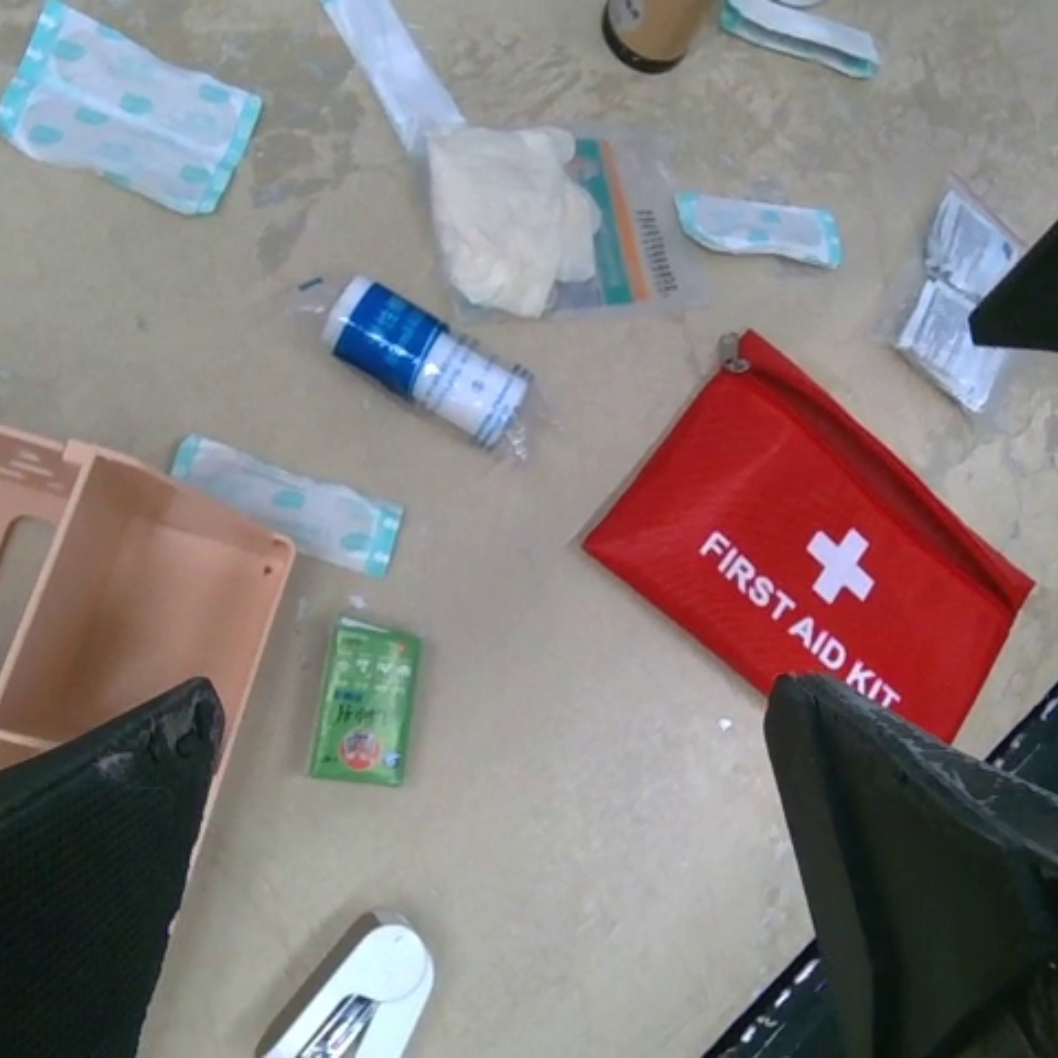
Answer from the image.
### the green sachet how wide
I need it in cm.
~3.4 cm

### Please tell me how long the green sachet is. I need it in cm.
~5.7 cm

